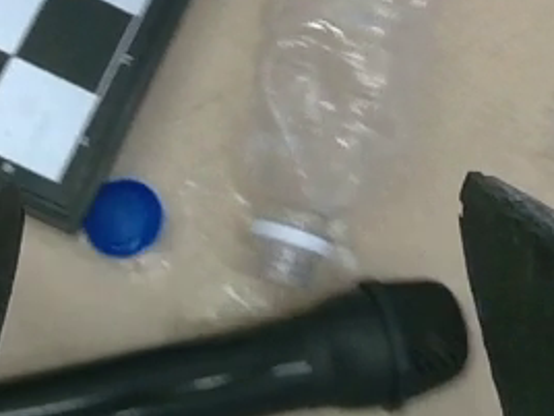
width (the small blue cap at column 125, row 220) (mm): 28
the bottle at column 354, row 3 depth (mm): 361
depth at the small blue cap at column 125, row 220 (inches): 12.1
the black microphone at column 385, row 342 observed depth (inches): 11.3
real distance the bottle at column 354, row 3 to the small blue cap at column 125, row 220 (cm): 13.9
